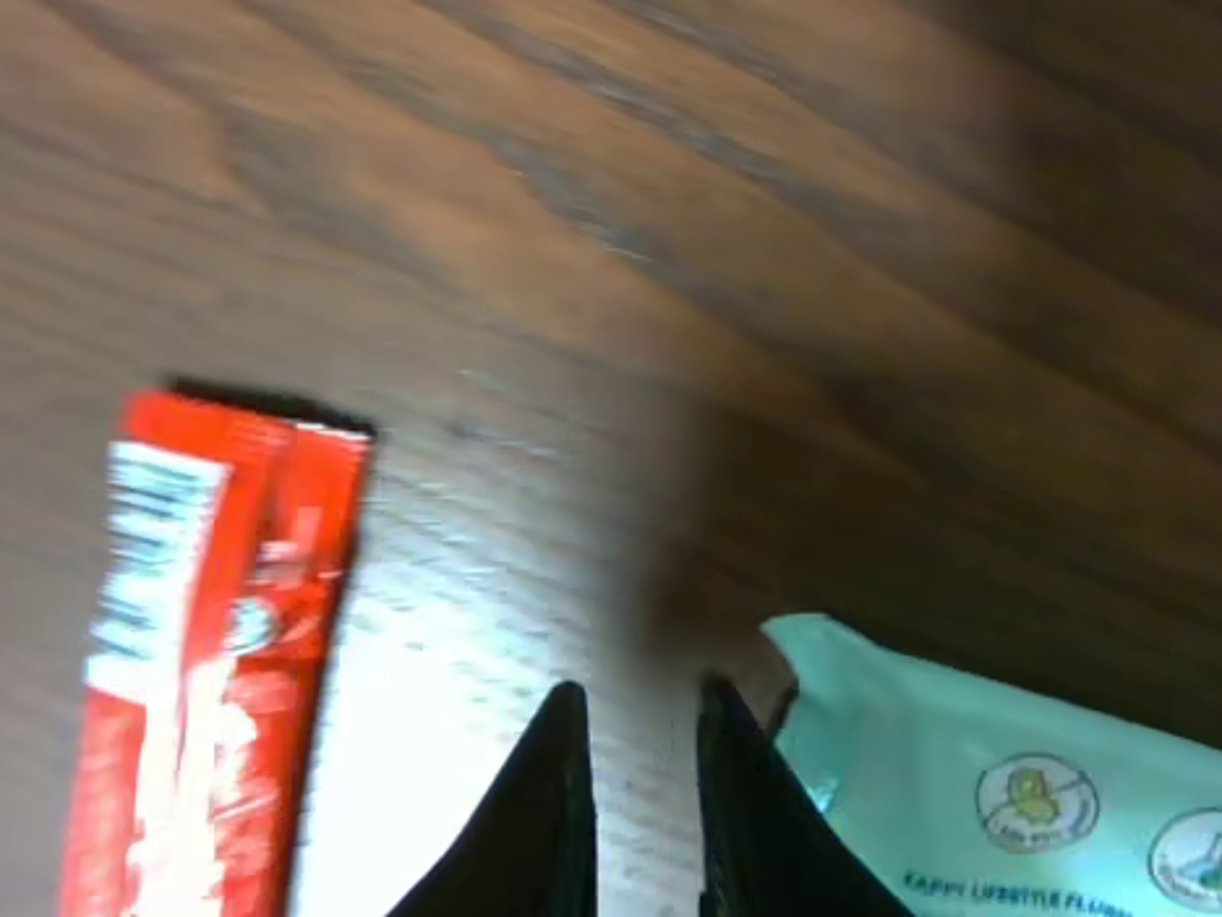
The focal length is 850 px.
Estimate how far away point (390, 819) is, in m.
0.125
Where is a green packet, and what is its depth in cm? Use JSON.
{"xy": [1024, 808], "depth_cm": 11.4}
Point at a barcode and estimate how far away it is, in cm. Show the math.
Pixel: (165, 484)
Edges: (110, 694), (170, 454)
Size in the image = √((170 − 110)² + (694 − 454)²) = 247 px
Real size ≈ 3.4 cm
Distance = focal length × real size ÷ size in the image = 850 × 3.4 ÷ 247 = 11.7 cm
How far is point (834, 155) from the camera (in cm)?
11.4
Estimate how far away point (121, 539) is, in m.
0.118
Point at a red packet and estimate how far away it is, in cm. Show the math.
Pixel: (233, 482)
Edges: (94, 650), (318, 689)
Size in the image = √((318 − 94)² + (689 − 650)²) = 227 px
Real size ≈ 3.1 cm
Distance = focal length × real size ÷ size in the image = 850 × 3.1 ÷ 227 = 11.6 cm
